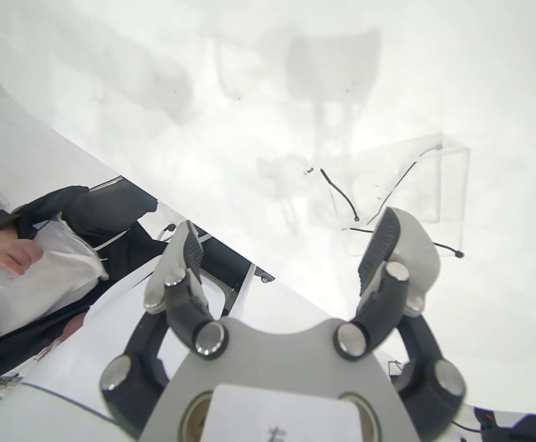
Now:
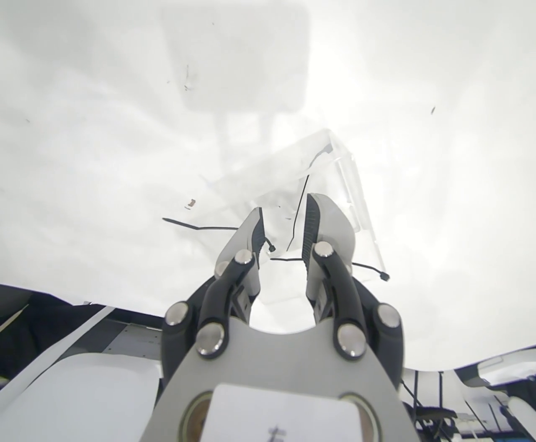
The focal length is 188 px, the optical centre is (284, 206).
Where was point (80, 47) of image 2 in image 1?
[294, 60]
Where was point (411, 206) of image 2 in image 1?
[499, 211]
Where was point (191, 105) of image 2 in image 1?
[345, 102]
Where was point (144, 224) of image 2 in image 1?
[271, 178]
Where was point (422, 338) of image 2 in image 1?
[467, 356]
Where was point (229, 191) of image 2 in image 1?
[343, 166]
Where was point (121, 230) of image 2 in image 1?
[254, 179]
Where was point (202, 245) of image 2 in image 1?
[303, 203]
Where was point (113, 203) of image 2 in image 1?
[260, 159]
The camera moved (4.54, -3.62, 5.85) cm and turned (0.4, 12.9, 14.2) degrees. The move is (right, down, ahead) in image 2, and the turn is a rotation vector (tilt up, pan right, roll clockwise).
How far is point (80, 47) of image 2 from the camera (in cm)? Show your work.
In image 1: (294, 60)
Lens distortion: small
Without the rotation = (294, 60) rotated by (-0.4, -12.9, -14.2) degrees = (214, 64)
Disparity in x = 214 − 80 = 134 px
Pixels from centre = 214 − 284 = -70 px
Depth = (focal length × move right − pixels from centre × move ahead) ÷ disparity = (188 × 4.54 − (-70) × 5.85) ÷ 134 = (853.52 − (-409.5)) ÷ 134 = 1263.02 ÷ 134 = 9.4 cm
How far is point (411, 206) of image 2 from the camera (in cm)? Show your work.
In image 1: (499, 211)
Lens distortion: small
Without the rotation = (499, 211) rotated by (-0.4, -12.9, -14.2) degrees = (417, 173)
Disparity in y = 173 − 206 = -33 px
Pixels from centre = 173 − 206 = -33 px
Depth = (focal length × move down − pixels from centre × move ahead) ÷ disparity = (188 × (-3.62) − (-33) × 5.85) ÷ (-33) = (-680.56 − (-193.05)) ÷ (-33) = -487.51 ÷ (-33) = 14.8 cm
